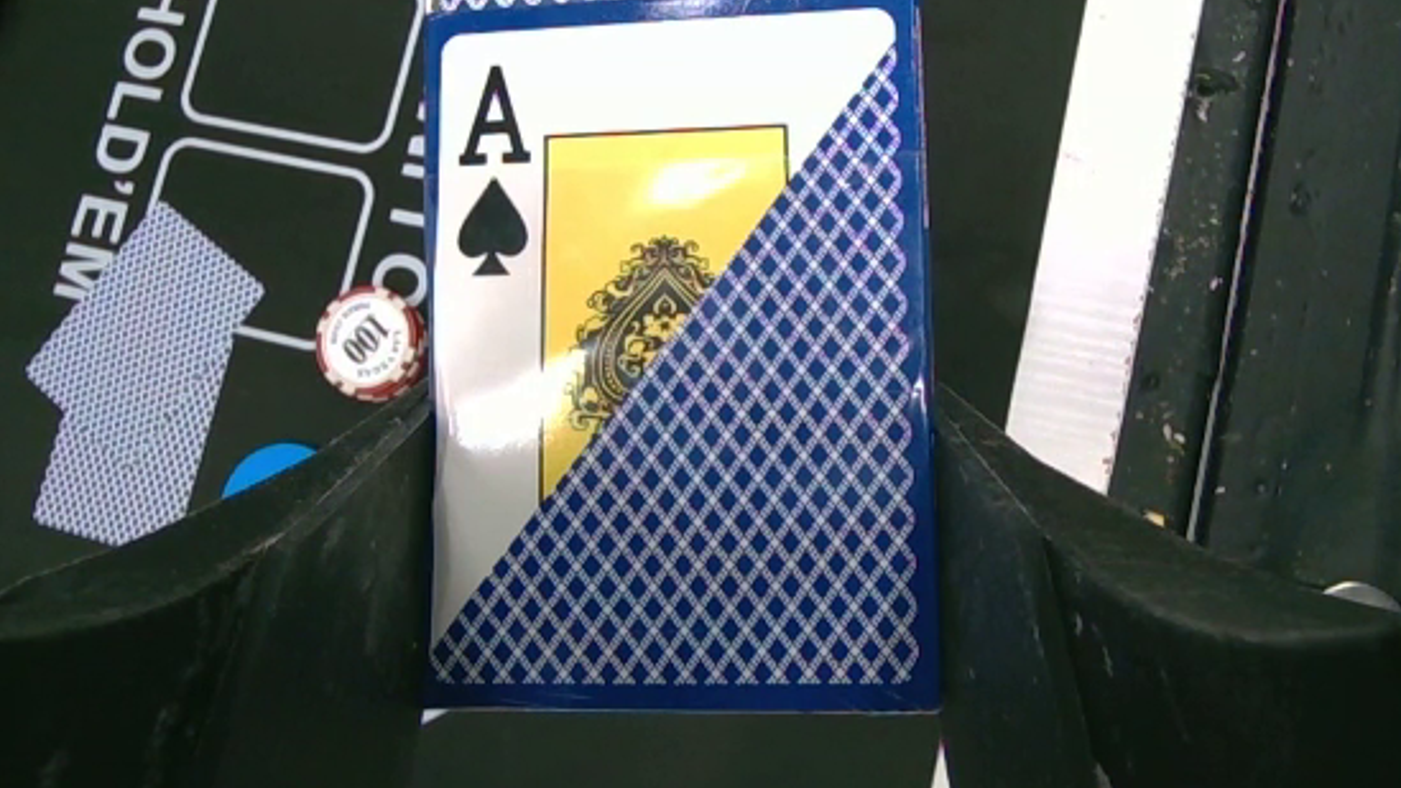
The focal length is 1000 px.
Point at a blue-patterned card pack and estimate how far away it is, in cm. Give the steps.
Pixel: (682, 378)
Opposite edges: (430, 229), (925, 226)
Apparent size = sqrt((925 - 430)**2 + (229 - 226)**2) = 495 px
Actual size ~ 6.2 cm
Distance = focal length * actual size / apparent size = 1000 * 6.2 / 495 = 12.5 cm
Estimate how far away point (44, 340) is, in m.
0.396
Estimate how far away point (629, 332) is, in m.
0.122
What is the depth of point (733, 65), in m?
0.126
